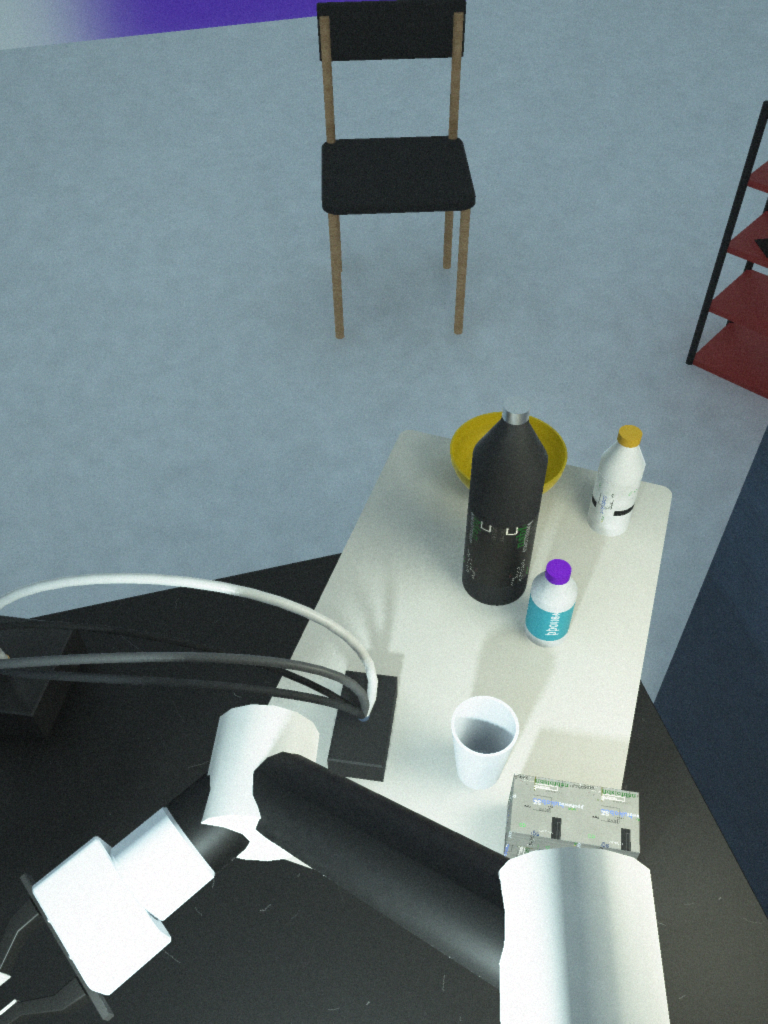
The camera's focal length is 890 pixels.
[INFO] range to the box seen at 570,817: 91.1cm
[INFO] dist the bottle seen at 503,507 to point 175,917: 56.7cm
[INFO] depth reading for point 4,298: 302.5cm
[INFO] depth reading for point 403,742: 105.3cm
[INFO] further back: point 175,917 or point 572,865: Point 175,917
